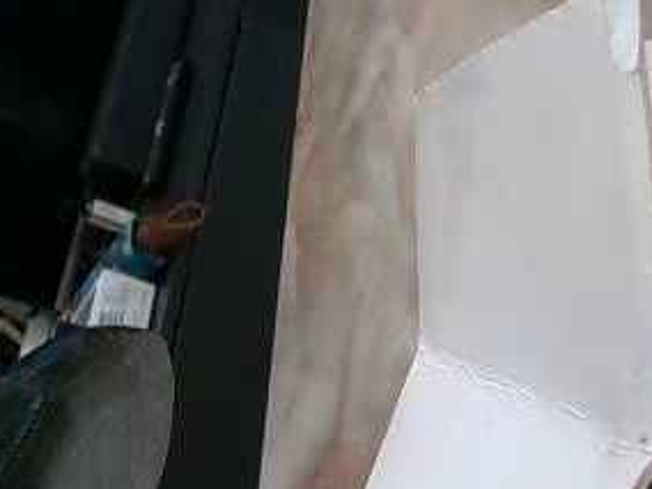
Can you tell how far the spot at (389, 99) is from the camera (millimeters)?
About 276 mm.
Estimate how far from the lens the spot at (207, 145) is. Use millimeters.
The depth is 1013 mm.
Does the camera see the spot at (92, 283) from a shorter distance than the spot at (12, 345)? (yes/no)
Yes.
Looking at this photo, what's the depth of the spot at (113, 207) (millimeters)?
Depth: 1148 mm.
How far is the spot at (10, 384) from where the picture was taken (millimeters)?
Estimated at 77 mm.
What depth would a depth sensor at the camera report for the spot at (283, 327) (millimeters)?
Estimated at 292 mm.
